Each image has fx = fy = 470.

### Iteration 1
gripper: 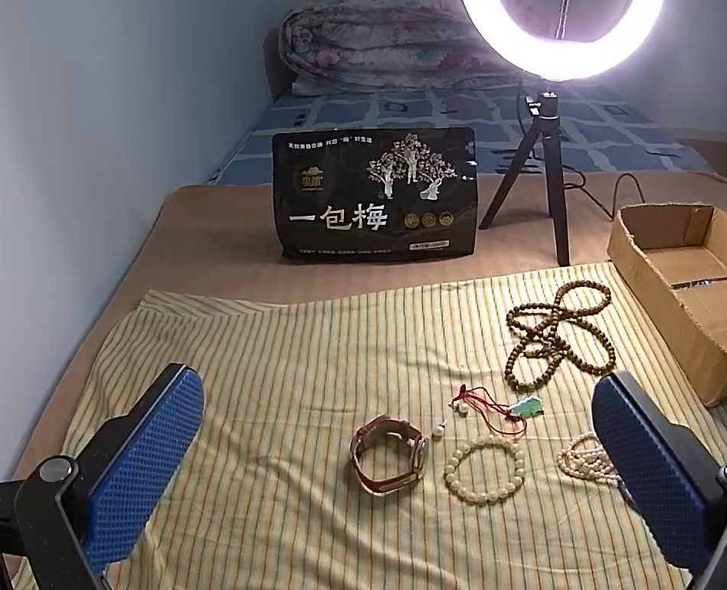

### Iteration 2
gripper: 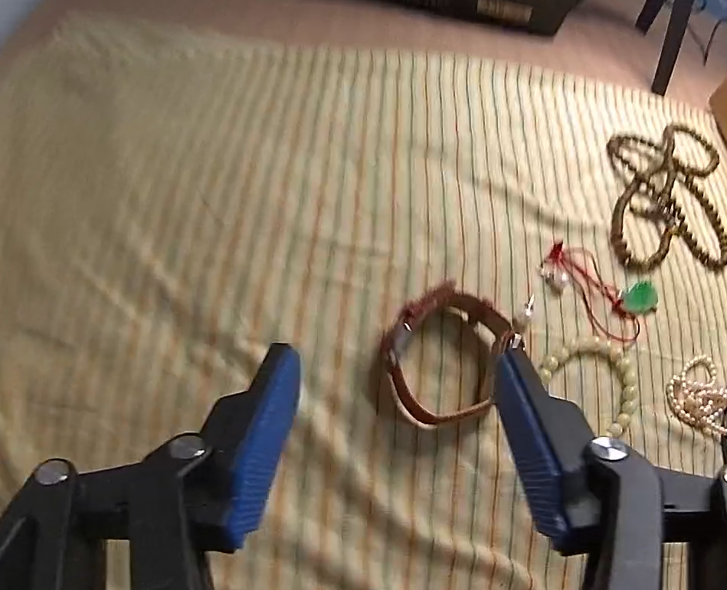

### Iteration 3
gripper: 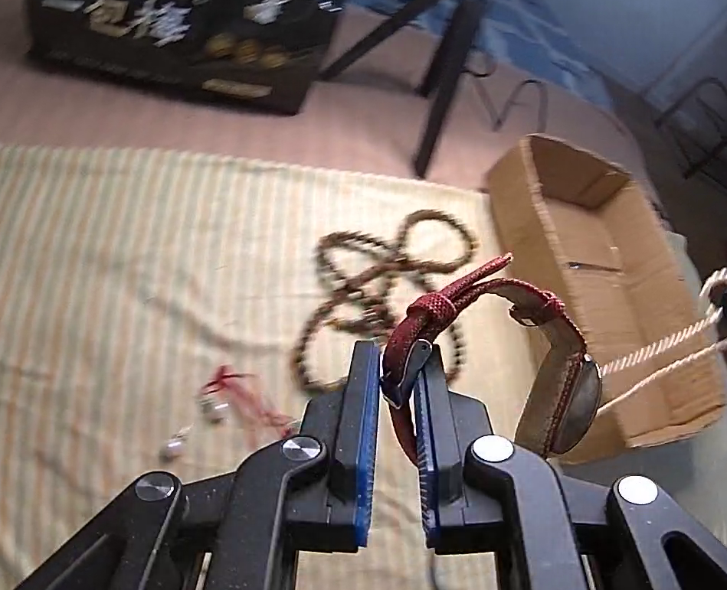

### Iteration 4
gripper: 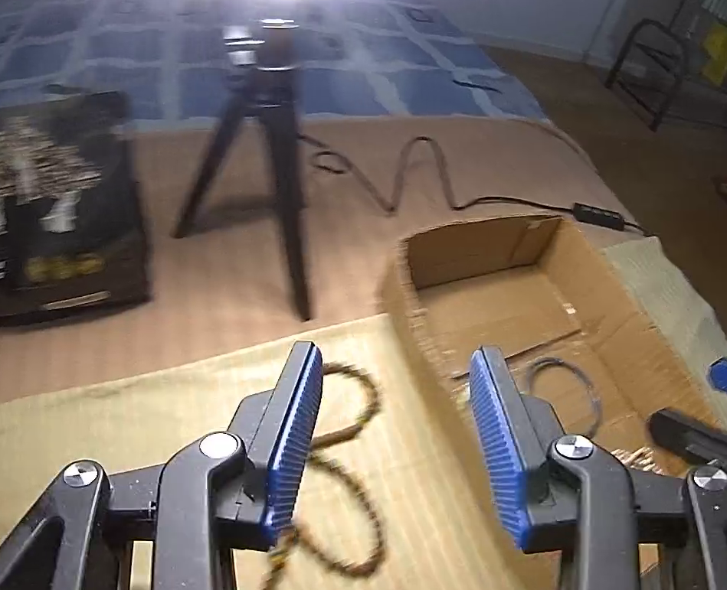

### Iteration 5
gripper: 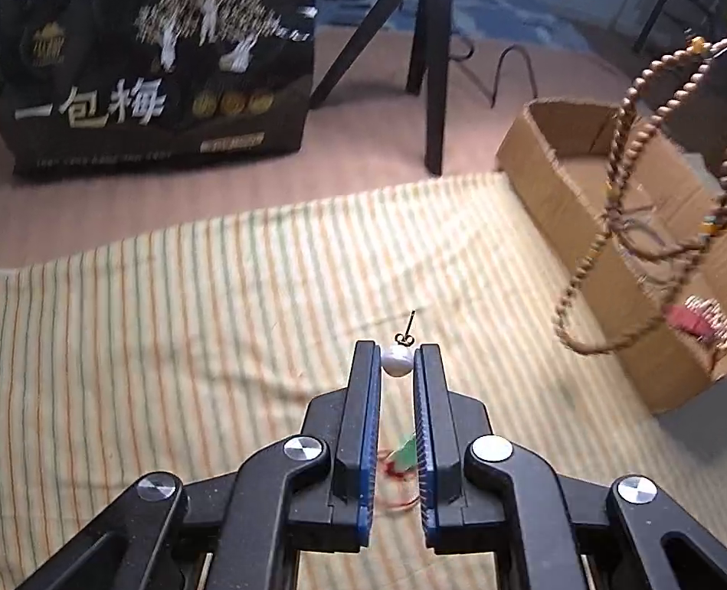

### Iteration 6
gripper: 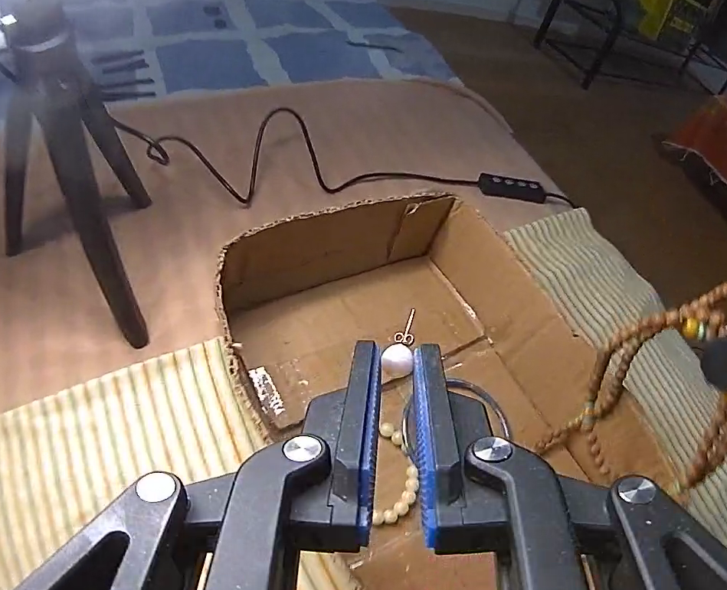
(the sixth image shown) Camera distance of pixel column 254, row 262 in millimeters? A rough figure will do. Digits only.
255
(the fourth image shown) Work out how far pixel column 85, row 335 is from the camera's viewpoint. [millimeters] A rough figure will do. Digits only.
290
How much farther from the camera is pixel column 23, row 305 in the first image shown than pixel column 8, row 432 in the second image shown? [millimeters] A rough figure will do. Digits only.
217
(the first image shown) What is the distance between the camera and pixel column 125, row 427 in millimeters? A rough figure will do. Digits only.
84
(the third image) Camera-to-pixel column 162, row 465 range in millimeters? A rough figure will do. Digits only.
206
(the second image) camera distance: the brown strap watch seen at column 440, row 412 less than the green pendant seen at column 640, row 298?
yes
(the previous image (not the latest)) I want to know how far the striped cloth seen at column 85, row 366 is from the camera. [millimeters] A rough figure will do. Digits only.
227
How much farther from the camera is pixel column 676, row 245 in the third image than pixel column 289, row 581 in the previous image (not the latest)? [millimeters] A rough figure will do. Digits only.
450
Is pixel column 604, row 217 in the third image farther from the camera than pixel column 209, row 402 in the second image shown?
yes
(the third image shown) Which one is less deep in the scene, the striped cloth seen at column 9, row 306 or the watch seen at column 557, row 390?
watch
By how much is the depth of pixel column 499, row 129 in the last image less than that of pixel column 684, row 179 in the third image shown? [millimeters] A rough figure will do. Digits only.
1039
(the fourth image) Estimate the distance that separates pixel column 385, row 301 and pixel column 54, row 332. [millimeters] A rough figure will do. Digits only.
242
